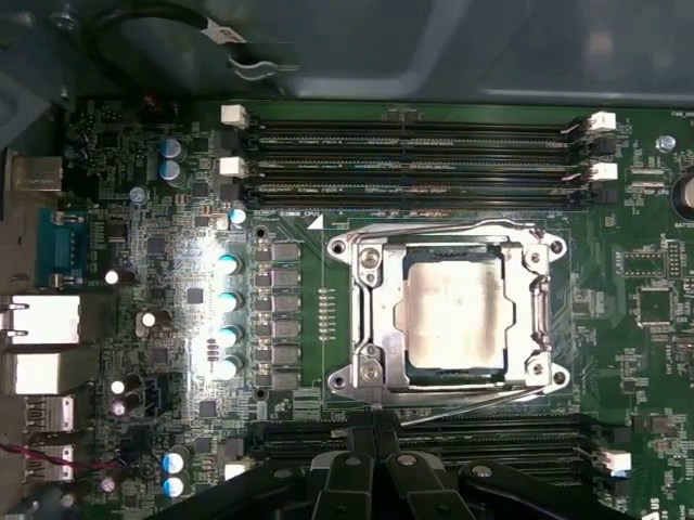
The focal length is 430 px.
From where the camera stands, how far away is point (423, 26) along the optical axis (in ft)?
0.46

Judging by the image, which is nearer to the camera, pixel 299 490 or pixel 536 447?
pixel 299 490

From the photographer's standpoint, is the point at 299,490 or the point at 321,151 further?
the point at 321,151

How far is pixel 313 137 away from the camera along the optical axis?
0.18 m

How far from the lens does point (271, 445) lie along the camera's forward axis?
17.3 centimetres

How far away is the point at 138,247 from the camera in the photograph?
0.18 metres

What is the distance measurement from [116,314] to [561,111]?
0.687 feet

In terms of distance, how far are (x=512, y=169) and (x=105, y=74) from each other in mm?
162

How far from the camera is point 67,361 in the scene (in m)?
0.15

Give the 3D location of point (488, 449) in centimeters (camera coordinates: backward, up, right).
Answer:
(-18.0, -7.8, 6.0)

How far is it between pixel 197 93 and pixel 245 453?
5.78 inches

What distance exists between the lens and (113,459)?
0.510 ft

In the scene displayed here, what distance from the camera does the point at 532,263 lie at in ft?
0.59

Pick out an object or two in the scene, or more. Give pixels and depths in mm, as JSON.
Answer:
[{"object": "cpu", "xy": [449, 317], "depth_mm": 176}, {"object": "motherboard", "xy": [162, 218], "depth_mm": 179}]

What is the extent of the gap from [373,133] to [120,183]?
4.27 inches

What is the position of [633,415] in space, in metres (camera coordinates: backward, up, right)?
(-0.186, -0.066, 0.126)

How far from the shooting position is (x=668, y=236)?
191mm
